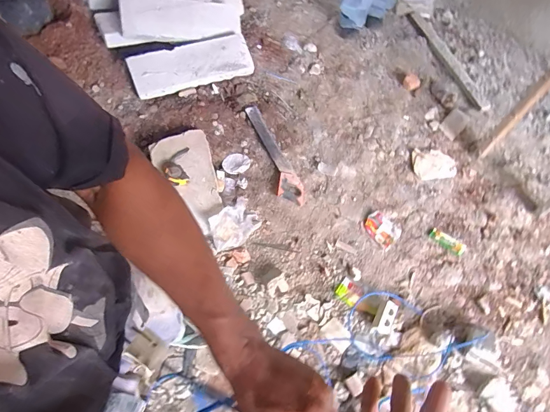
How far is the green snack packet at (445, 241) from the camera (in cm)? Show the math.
Opposite edges: (429, 231), (464, 252)
Actual size ≈ 17.2 cm
Apparent size = sqrt((464 - 429)^2 + (252 - 231)^2) = 41 px
Focal length ≈ 360 px
Depth = focal length * actual size / apparent size = 360 * 17.2 / 41 = 151.0 cm
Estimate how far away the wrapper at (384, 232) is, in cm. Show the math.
Opposite edges: (367, 215), (396, 241)
Actual size ≈ 16.9 cm
Apparent size = sqrt((396 - 367)^2 + (241 - 215)^2) = 39 px
Depth = focal length * actual size / apparent size = 360 * 16.9 / 39 = 156.0 cm
